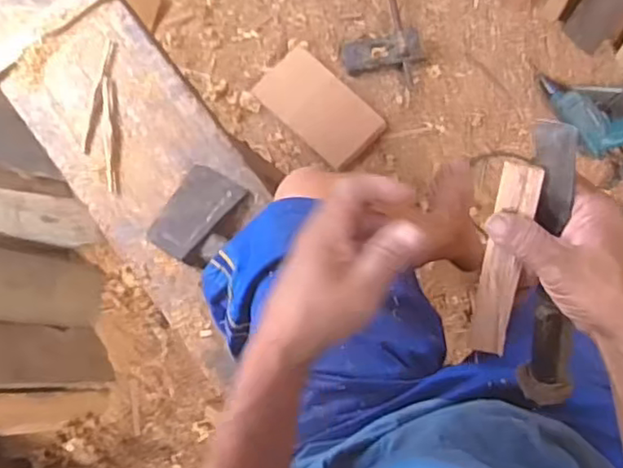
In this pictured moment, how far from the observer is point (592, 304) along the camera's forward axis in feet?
1.300

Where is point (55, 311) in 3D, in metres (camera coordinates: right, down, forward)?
(-0.427, 0.133, 1.199)

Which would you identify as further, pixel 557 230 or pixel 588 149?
pixel 588 149

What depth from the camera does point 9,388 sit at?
1.109m

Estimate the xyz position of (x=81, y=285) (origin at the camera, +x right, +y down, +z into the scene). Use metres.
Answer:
(-0.411, 0.095, 1.274)

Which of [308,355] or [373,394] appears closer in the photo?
[308,355]

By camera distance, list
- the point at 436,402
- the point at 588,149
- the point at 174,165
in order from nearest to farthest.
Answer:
the point at 436,402
the point at 174,165
the point at 588,149

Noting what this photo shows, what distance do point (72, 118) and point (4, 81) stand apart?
107 mm

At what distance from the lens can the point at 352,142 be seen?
1.400 meters

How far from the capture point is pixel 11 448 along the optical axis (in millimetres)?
1161

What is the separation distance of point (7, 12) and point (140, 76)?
0.205 metres

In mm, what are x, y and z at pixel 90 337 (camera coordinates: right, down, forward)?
(-393, 189, 1267)

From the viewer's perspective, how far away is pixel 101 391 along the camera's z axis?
1246mm

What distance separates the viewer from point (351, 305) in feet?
1.448

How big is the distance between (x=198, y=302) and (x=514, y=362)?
1.224 feet

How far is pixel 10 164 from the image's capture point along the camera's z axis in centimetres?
128.1

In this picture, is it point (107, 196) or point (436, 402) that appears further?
point (107, 196)

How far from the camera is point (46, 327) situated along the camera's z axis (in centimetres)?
117.9

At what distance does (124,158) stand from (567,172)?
580 millimetres

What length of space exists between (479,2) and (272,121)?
1.748 feet

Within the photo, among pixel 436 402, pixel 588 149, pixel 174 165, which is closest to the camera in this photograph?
pixel 436 402

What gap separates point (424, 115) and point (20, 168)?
0.790 metres

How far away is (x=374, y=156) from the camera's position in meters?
1.400
